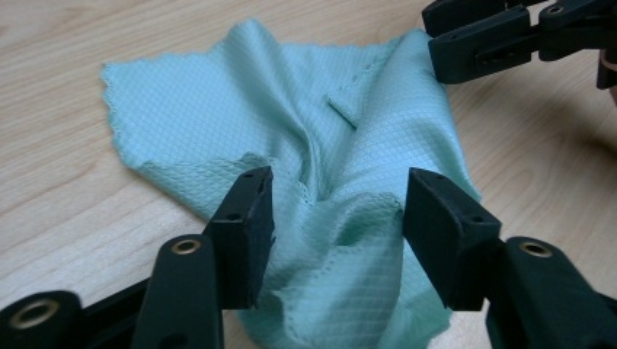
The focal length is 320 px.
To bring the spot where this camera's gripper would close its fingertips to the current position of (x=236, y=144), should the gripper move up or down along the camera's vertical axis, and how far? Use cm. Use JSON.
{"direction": "up", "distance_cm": 2.2}

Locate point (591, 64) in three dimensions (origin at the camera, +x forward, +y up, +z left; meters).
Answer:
(0.257, 0.090, -0.231)

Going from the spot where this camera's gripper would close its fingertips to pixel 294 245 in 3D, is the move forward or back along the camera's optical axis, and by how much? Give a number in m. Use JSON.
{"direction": "back", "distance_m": 0.019}

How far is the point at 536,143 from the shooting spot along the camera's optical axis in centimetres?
19.7

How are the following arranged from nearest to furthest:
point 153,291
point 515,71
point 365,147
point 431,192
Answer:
point 153,291, point 431,192, point 365,147, point 515,71

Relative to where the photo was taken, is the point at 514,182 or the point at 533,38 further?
the point at 514,182

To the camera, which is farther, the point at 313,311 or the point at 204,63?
the point at 204,63

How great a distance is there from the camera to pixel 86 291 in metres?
0.110

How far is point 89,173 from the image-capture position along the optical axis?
0.428 feet

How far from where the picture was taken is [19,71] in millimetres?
146

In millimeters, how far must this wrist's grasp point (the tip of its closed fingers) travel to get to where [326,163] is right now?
42

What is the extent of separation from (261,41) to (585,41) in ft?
0.468

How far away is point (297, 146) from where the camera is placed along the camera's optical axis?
0.151 metres

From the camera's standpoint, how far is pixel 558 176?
18.7 centimetres

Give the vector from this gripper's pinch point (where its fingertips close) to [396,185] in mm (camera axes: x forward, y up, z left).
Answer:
(9, 3, -24)

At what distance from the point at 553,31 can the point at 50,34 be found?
0.773ft

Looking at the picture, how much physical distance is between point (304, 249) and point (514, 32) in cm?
13.1

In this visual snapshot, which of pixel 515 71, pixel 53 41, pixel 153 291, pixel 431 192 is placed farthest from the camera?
pixel 515 71

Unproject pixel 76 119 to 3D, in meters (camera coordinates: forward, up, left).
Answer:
(0.141, 0.025, 0.104)

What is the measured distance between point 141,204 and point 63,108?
0.202 ft

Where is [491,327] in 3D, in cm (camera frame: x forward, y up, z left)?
(6.6, -3.2, -3.9)

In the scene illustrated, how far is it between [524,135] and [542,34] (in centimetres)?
8.3

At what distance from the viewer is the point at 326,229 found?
99 millimetres

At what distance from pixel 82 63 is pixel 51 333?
15.3 centimetres

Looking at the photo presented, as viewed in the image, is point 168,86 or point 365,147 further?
point 168,86

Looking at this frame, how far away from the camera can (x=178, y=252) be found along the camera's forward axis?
0.212ft

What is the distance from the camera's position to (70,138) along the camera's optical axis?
0.136 m
